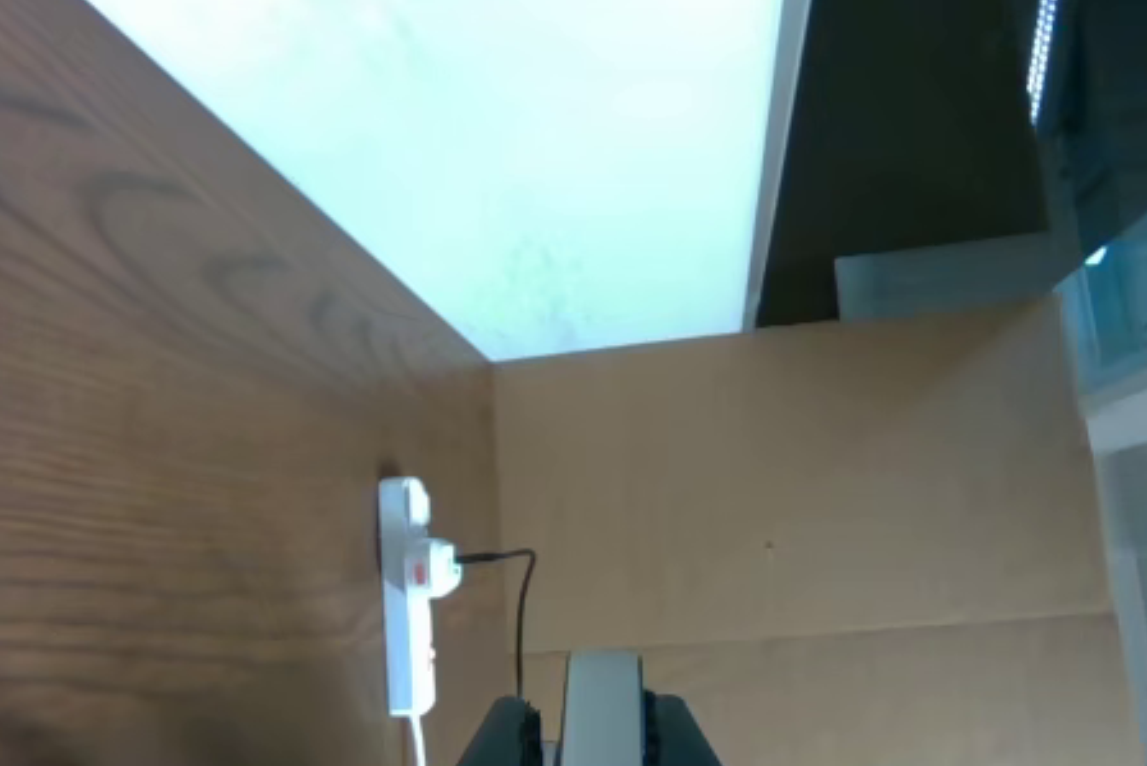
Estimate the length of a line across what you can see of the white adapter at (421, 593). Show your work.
Actual span ≈ 20.4 cm
Opposite edges: (415, 479), (428, 709)
Span in the image = √((428 - 415)² + (709 - 479)²) = 230 px
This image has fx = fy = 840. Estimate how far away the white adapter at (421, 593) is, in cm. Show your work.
Distance from the camera = focal length × actual span / span in the image = 840 × 20.4 / 230 = 74.5 cm
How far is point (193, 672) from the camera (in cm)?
45.1
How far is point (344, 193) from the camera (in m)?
0.640
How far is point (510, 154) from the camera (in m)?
0.600
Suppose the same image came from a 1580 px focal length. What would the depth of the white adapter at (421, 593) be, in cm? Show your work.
Distance from the camera = focal length × actual span / span in the image = 1580 × 20.4 / 230 = 140.1 cm
